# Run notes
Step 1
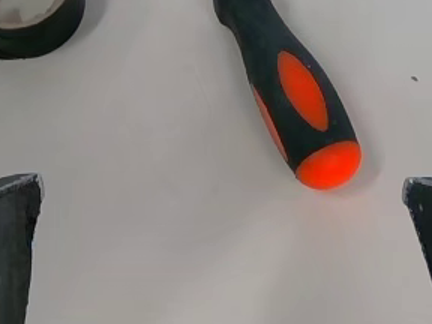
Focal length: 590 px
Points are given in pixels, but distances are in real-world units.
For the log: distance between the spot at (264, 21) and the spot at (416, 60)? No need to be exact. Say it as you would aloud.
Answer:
sixty-two millimetres
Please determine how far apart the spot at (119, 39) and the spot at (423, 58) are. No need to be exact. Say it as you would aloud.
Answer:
one hundred twenty-one millimetres
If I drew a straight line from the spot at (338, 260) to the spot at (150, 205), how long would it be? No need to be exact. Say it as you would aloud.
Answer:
sixty-seven millimetres
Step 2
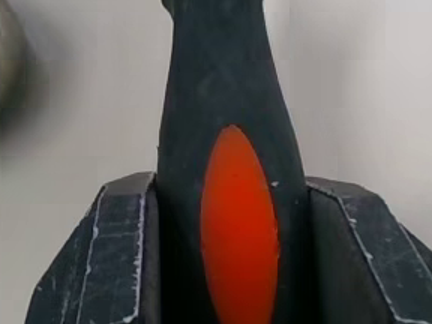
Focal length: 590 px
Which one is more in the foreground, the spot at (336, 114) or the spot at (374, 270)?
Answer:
the spot at (374, 270)
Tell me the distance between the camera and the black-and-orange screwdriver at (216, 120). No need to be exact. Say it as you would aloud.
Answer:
eighty-six millimetres
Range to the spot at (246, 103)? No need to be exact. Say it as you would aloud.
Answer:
eighty-eight millimetres
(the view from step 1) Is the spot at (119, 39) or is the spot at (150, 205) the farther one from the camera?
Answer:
the spot at (119, 39)
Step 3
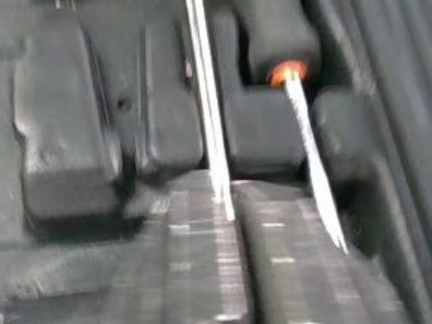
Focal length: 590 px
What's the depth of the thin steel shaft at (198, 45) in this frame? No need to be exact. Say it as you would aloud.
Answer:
one hundred fifty millimetres
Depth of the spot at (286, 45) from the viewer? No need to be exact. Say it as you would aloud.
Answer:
one hundred fifty millimetres
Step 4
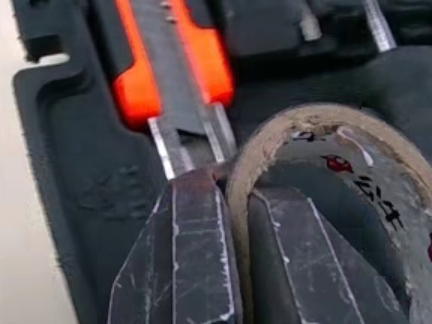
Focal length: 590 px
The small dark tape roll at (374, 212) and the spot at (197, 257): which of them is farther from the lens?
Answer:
the small dark tape roll at (374, 212)
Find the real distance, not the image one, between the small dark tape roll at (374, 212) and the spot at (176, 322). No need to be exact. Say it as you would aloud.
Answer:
seventy-five millimetres
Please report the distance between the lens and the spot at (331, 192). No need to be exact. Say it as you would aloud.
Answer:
one hundred twenty-nine millimetres
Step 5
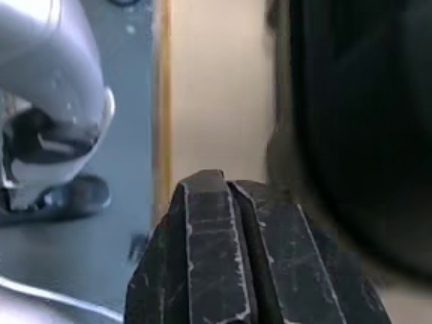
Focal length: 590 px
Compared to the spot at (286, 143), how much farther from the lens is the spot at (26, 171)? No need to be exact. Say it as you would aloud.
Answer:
four hundred ninety-one millimetres
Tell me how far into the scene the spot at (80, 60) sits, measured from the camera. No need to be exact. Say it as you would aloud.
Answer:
four hundred fifty-four millimetres
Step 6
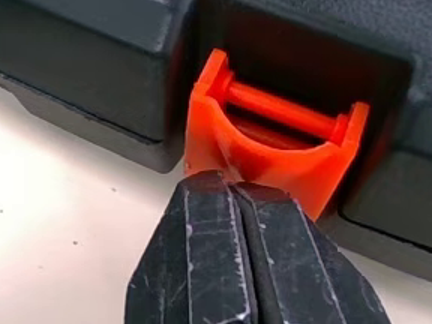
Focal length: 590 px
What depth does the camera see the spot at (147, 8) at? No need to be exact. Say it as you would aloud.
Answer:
ninety-three millimetres
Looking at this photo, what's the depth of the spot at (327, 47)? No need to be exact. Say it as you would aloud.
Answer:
ninety-three millimetres
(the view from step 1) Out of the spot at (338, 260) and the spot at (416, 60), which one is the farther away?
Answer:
the spot at (416, 60)
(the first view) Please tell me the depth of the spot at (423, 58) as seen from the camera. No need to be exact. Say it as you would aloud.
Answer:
two hundred thirty-four millimetres
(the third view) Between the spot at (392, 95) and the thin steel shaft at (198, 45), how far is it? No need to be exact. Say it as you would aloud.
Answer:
forty-eight millimetres
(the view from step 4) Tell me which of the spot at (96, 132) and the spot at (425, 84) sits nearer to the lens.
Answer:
the spot at (96, 132)
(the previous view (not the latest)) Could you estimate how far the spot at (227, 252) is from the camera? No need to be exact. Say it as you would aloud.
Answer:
seventy millimetres
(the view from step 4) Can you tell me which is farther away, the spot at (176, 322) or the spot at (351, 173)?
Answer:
the spot at (351, 173)
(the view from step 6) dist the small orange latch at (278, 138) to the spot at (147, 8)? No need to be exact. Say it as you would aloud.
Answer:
thirty millimetres
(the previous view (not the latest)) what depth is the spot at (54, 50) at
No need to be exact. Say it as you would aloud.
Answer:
four hundred thirteen millimetres
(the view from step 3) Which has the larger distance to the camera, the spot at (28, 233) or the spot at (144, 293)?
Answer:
the spot at (28, 233)
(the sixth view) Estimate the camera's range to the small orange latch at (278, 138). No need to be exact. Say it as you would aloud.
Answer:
one hundred one millimetres
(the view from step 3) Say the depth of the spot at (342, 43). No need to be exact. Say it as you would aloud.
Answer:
one hundred fifty-two millimetres
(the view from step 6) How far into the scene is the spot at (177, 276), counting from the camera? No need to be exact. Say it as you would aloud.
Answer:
sixty-seven millimetres
